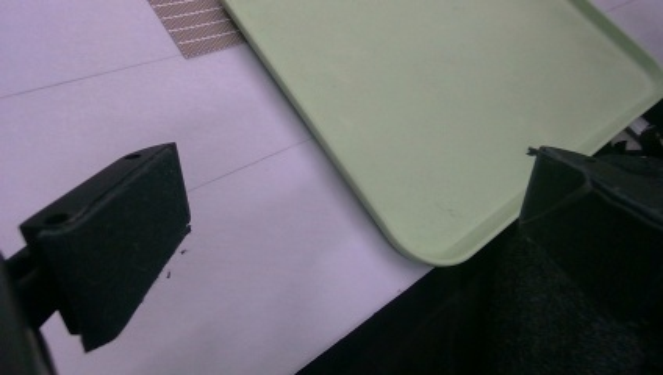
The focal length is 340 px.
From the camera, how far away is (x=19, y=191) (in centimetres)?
15.9

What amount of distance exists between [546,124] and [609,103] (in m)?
0.092

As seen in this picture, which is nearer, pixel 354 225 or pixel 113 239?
pixel 113 239

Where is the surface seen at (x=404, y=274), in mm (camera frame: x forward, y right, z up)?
(192, 41, -49)

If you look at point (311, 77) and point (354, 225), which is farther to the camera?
point (311, 77)

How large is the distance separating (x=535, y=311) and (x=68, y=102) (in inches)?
12.29

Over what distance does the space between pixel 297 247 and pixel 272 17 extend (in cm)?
17.5

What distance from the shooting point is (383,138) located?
228 mm

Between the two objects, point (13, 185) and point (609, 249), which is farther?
point (13, 185)

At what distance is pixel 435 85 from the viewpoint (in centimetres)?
26.4

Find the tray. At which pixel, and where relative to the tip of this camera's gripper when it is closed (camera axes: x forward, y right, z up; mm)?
(438,235), offset (97, 60, -33)

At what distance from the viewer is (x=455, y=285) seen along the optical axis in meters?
0.248

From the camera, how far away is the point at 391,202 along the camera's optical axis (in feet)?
0.678

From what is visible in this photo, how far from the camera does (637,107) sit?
31.9cm

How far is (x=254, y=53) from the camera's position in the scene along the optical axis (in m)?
0.237

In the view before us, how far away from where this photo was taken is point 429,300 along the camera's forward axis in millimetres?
229

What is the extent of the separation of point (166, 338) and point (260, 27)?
0.207 metres

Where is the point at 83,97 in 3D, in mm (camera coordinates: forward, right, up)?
(189, -139, 51)
